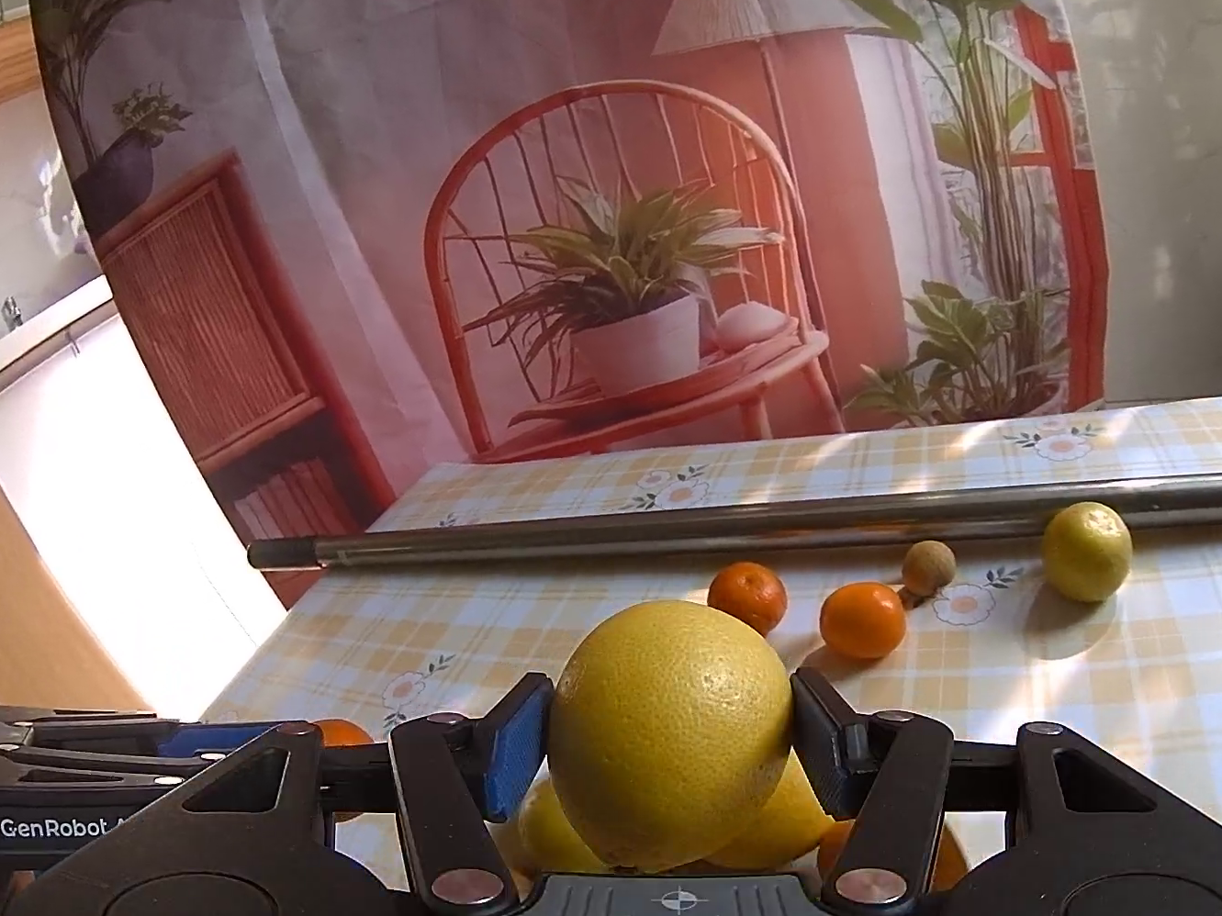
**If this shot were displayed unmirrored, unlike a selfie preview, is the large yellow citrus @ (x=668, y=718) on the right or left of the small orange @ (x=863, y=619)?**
left

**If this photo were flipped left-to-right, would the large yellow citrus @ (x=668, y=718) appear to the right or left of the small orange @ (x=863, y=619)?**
right

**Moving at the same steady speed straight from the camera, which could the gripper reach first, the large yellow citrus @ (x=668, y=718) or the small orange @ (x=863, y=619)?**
the large yellow citrus

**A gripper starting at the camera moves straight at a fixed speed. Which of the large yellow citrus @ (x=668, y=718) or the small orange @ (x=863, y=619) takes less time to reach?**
the large yellow citrus

